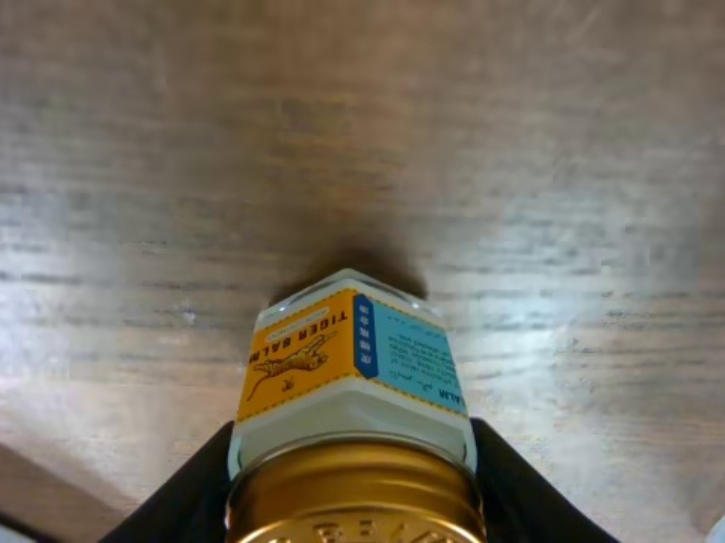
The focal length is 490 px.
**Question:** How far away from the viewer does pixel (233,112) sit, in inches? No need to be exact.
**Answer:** From the lens, pixel (233,112) is about 3 in away.

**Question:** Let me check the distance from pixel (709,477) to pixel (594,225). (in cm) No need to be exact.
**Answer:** The distance separating pixel (709,477) and pixel (594,225) is roughly 11 cm.

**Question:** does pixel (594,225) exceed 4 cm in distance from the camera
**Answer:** yes

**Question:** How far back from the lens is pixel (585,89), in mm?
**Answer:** The depth of pixel (585,89) is 85 mm.

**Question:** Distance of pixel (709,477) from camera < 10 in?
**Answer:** yes

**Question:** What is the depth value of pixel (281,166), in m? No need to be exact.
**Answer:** In this image, the depth of pixel (281,166) is roughly 0.09 m.

